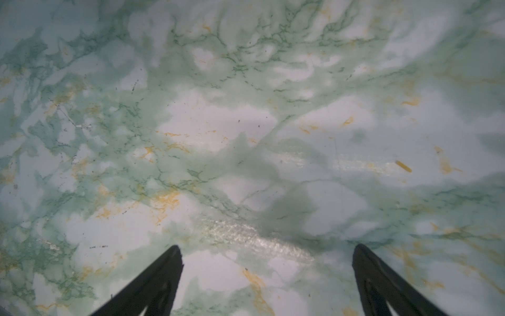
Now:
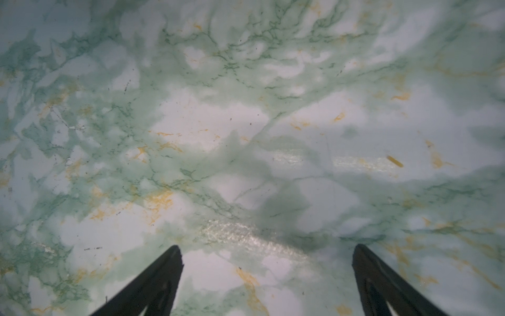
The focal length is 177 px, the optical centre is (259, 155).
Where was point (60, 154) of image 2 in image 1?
[67, 152]
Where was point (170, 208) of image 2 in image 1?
[177, 208]
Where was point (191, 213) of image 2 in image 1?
[197, 213]
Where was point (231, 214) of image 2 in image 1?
[238, 215]
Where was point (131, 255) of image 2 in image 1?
[137, 254]
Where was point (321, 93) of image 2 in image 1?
[330, 96]
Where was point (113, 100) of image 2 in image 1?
[121, 100]
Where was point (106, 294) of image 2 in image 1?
[111, 292]
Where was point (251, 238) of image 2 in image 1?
[258, 239]
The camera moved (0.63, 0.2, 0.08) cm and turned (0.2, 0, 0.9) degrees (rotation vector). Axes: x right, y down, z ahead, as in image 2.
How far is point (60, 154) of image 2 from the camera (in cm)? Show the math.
In image 1: (67, 152)
Lens distortion: small
Without the rotation = (67, 152) rotated by (-0.2, 0, -0.9) degrees = (67, 156)
Shift in x = 67 − 60 = 7 px, too small to triangulate
Depth by eye ≈ 19.9 cm
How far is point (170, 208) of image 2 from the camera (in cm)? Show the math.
In image 1: (177, 208)
Lens distortion: small
Without the rotation = (177, 208) rotated by (-0.2, 0, -0.9) degrees = (178, 210)
Shift in x = 178 − 170 = 8 px, too small to triangulate
Depth by eye ≈ 16.1 cm
